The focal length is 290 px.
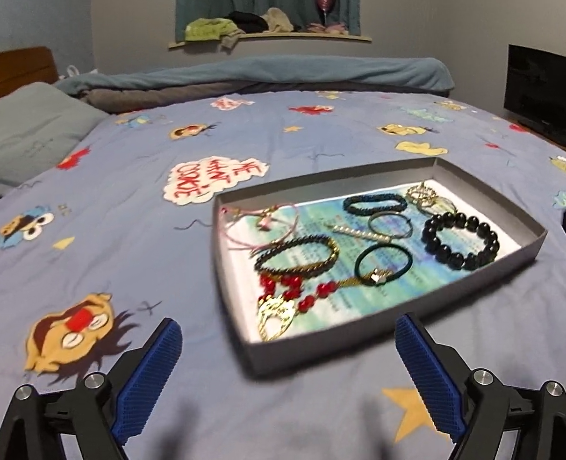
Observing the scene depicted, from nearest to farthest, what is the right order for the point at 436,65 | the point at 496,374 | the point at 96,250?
the point at 496,374 < the point at 96,250 < the point at 436,65

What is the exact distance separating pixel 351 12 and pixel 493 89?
49.85 inches

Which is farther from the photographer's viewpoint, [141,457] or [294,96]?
[294,96]

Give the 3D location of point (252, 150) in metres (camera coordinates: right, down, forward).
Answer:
(-0.053, -0.139, 0.486)

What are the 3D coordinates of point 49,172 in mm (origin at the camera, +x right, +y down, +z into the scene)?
(-497, -129, 454)

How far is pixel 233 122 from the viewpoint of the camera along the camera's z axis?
675 millimetres

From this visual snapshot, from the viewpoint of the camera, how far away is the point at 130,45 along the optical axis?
1691 millimetres

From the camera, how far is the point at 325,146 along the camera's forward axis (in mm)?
487

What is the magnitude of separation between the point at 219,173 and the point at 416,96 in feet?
3.294

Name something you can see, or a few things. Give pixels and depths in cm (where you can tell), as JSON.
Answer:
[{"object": "bed", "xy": [148, 221], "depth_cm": 30.7}, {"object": "red necklace", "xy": [289, 294]}, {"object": "tray", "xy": [518, 255], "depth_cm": 17.9}]

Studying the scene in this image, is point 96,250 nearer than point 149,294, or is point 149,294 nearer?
point 149,294

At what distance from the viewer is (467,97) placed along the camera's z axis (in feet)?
5.732

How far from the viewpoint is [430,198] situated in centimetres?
31.0

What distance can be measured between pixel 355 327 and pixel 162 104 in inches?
44.25

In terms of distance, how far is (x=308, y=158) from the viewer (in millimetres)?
441

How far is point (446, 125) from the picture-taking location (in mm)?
629

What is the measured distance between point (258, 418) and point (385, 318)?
0.092m

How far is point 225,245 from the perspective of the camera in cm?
25.7
